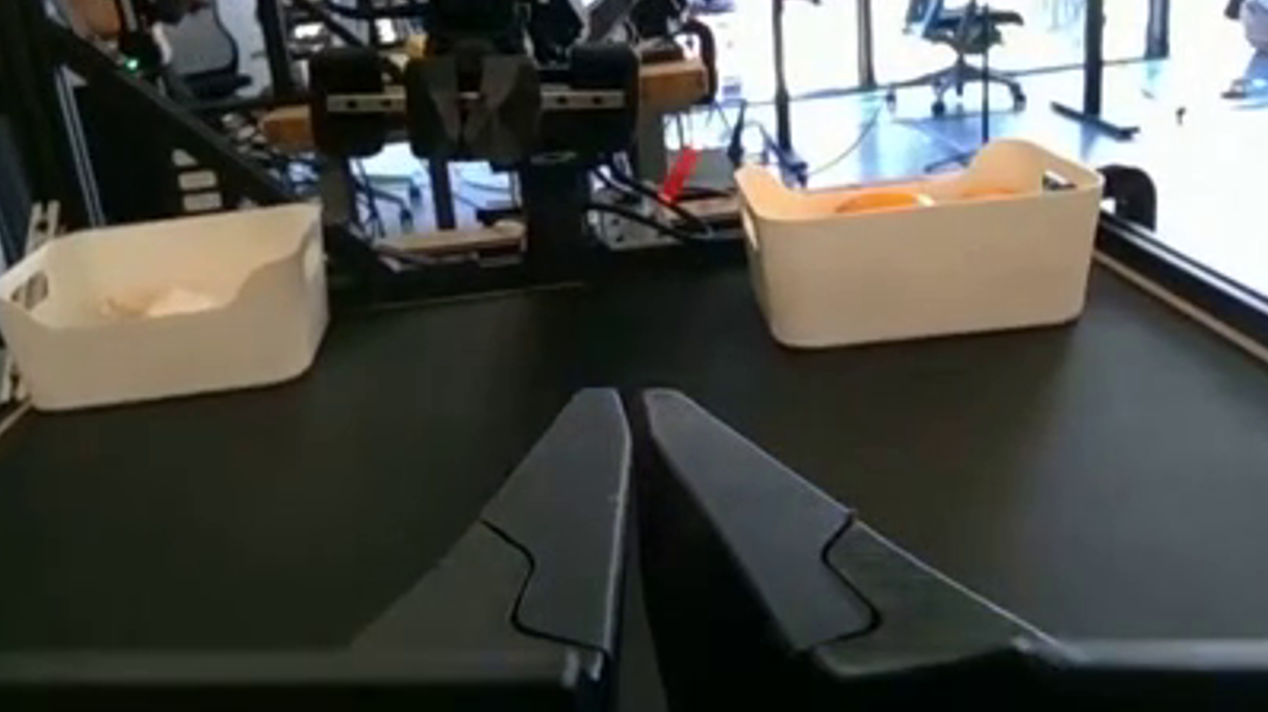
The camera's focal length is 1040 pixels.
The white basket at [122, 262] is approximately twenty centimetres in width.
